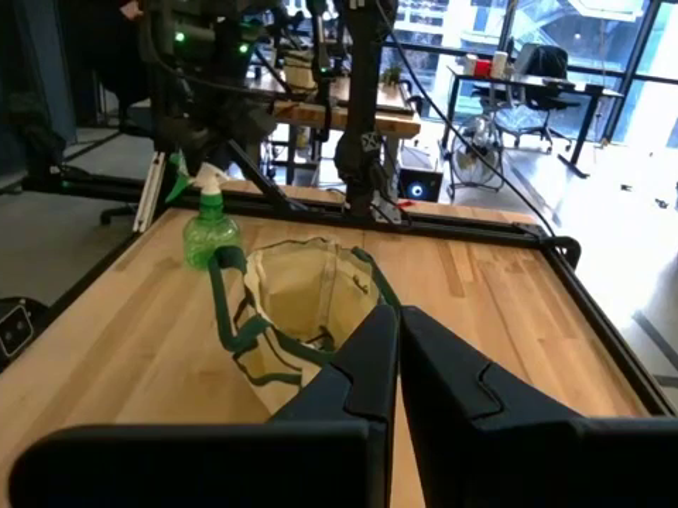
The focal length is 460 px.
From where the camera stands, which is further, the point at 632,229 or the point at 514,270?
the point at 632,229

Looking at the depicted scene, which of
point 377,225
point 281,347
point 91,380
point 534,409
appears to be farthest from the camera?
point 377,225

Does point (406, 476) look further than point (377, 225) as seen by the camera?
No

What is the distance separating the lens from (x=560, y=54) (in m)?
3.666

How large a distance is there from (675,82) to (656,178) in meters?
0.884

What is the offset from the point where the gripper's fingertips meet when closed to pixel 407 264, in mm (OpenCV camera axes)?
(102, 0, 673)

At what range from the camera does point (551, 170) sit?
13.894 ft

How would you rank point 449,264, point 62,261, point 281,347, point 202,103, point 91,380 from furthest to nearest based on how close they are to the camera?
1. point 62,261
2. point 449,264
3. point 202,103
4. point 91,380
5. point 281,347

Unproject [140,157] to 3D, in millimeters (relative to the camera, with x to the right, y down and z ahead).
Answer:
(-1434, -702, 3390)

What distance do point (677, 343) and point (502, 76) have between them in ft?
7.791

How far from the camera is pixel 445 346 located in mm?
82

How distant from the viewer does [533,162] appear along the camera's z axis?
4.315 metres

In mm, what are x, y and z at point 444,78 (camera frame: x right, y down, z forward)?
(913, -1522, 3918)

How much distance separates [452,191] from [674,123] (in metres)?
2.501

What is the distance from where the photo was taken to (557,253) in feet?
2.727

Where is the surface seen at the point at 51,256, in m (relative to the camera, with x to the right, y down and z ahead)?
(-1.391, 0.010, 2.283)

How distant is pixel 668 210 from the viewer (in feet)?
11.812

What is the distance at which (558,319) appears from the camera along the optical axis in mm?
672

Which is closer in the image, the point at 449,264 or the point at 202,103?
the point at 202,103

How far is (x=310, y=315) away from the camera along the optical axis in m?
0.552

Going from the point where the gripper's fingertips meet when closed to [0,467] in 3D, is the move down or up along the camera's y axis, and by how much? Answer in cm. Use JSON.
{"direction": "down", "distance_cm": 16.4}

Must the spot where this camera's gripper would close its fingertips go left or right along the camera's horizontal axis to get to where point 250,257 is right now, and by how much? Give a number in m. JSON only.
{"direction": "left", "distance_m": 0.106}

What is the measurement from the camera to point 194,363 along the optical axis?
53.1 centimetres

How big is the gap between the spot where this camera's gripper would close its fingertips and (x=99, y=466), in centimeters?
8.1

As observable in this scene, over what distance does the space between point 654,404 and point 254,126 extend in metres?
0.601

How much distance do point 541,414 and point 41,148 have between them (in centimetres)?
100.9

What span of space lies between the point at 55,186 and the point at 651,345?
234.4 cm
